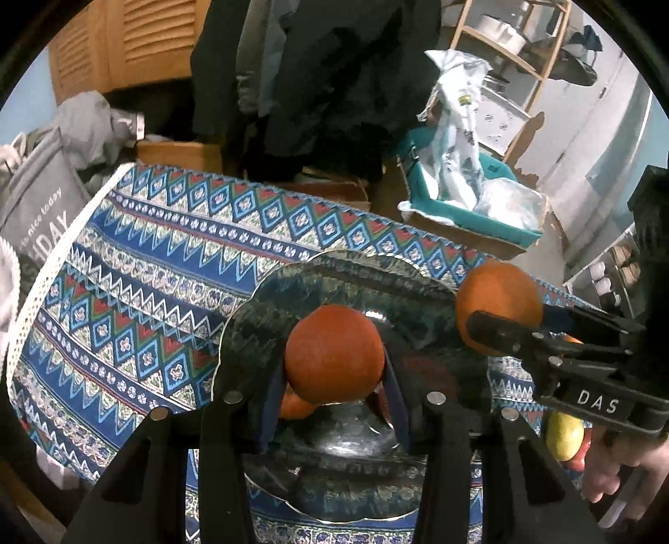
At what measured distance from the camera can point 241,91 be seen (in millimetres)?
365

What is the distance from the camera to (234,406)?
0.226 feet

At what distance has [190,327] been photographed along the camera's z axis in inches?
9.02

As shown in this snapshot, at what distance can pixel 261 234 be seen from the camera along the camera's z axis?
0.286 metres

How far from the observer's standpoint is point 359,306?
0.884 feet

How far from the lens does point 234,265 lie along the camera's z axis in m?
0.268

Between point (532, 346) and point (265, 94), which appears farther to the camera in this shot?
point (265, 94)

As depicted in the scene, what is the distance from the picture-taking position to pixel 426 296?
9.89 inches

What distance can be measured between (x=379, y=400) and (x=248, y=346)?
13.4cm

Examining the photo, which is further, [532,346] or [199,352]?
[199,352]

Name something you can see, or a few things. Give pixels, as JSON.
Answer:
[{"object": "dark glass plate", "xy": [288, 301]}, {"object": "grey bag", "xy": [37, 209]}]

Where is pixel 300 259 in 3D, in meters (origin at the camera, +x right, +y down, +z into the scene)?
(-0.036, -0.025, 0.285)

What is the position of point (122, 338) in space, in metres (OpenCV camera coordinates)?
(-0.222, 0.059, 0.198)

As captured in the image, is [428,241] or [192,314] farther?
[428,241]

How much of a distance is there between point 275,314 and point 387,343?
168mm

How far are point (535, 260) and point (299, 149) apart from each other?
1241 mm

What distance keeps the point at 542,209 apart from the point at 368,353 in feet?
1.876

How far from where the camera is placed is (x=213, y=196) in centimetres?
28.9
